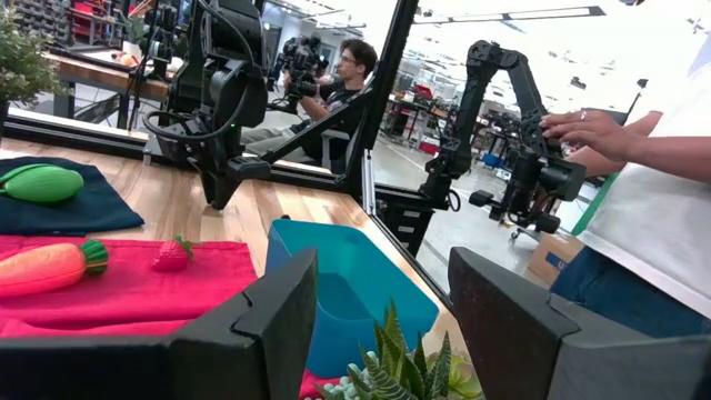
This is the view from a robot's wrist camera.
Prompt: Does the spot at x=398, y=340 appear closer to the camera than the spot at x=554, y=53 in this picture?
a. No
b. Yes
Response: b

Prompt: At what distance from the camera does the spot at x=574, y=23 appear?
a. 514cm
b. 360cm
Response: b

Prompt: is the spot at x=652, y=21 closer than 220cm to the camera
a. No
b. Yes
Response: a

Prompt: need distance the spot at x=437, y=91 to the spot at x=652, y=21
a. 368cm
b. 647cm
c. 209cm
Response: c

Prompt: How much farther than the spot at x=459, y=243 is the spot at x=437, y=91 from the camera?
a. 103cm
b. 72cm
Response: a

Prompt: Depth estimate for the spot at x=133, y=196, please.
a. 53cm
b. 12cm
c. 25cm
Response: a

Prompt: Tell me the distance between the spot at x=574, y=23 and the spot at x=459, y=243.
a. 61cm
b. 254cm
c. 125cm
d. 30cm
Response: b

